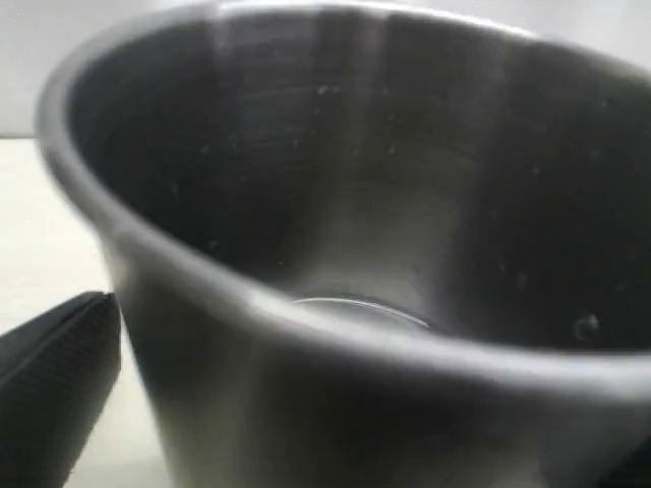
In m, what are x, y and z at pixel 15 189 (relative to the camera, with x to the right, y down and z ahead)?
(-0.171, -0.018, 0.281)

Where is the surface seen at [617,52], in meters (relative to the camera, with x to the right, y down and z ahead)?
(0.230, -0.132, 0.396)

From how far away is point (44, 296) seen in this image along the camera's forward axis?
0.220m

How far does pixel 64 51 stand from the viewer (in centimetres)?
29.5

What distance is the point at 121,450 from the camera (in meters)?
0.169

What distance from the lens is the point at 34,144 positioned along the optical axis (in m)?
0.320

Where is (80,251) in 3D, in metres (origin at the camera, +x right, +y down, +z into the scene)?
(-0.118, 0.015, 0.245)

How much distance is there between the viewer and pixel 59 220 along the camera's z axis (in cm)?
26.3

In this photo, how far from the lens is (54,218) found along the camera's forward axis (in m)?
0.264

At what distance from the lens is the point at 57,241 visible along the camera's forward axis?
0.249 metres

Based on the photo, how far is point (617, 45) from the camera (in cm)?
39.2

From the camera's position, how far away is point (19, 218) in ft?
0.855
